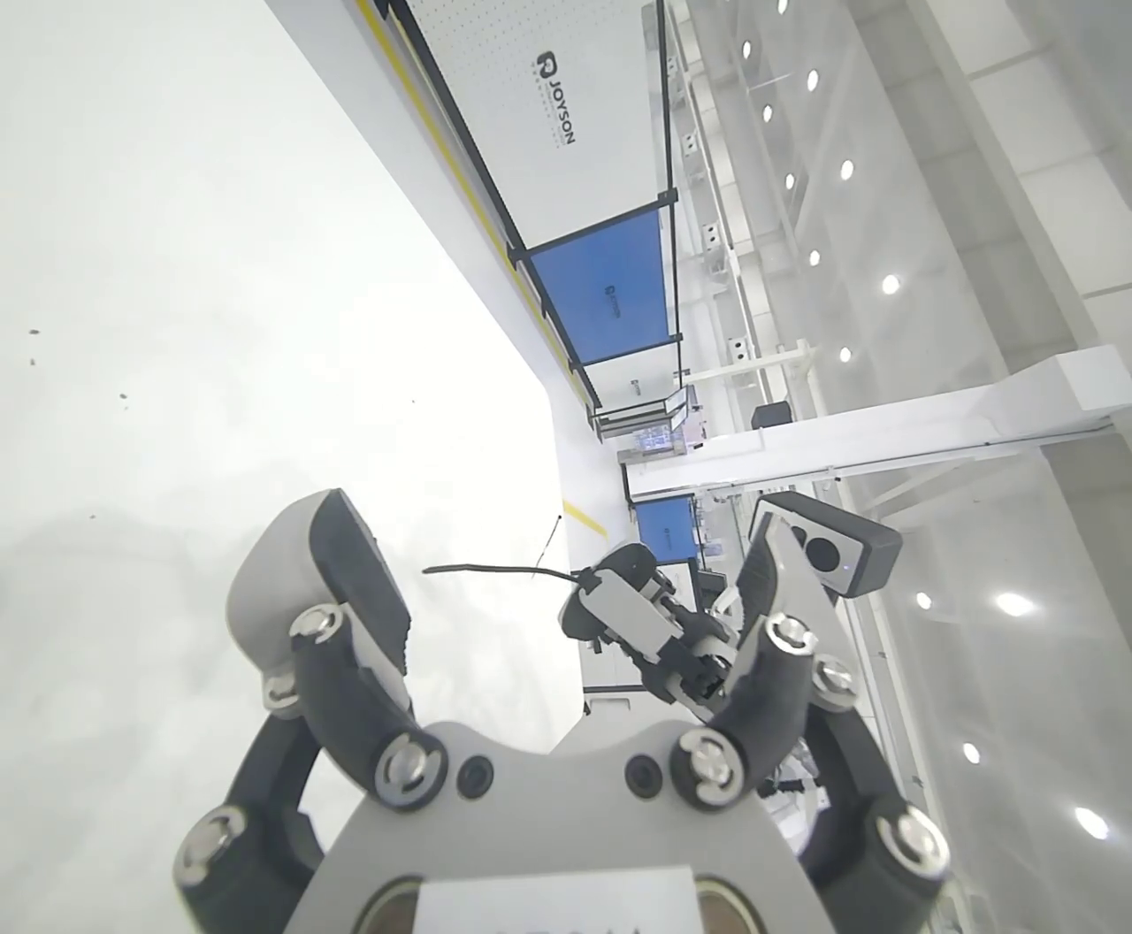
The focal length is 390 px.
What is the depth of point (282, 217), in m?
0.235
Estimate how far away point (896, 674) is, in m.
3.757
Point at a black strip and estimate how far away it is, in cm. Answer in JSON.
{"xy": [669, 195], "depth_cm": 178.0}
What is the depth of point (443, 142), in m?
1.622
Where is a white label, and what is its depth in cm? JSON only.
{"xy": [631, 899], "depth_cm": 4.6}
